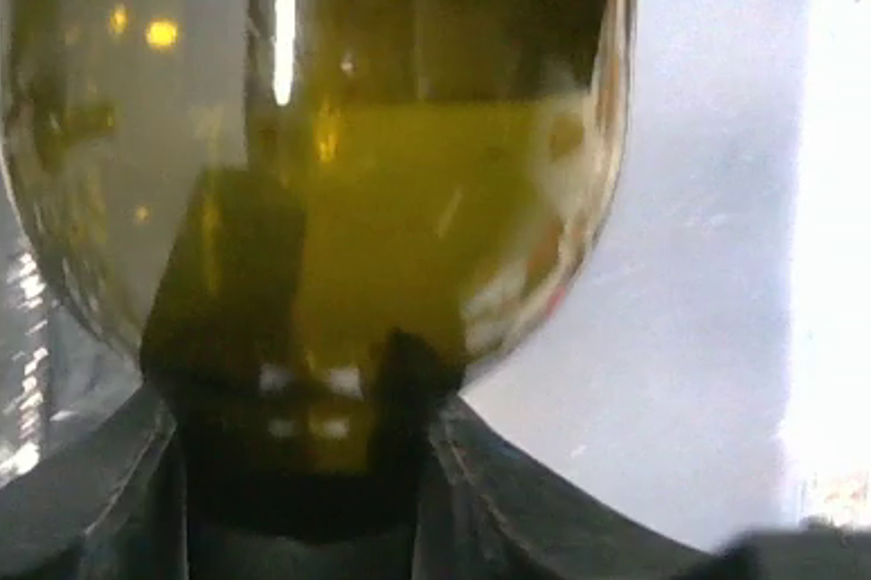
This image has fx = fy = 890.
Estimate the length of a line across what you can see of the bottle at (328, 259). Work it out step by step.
Physical size ≈ 6.2 cm
Endpoints: (39, 259), (581, 259)
Size in the image = 581 − 39 = 542 px
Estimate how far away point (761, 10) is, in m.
0.55
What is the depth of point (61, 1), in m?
0.09
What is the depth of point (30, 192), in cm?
9.6
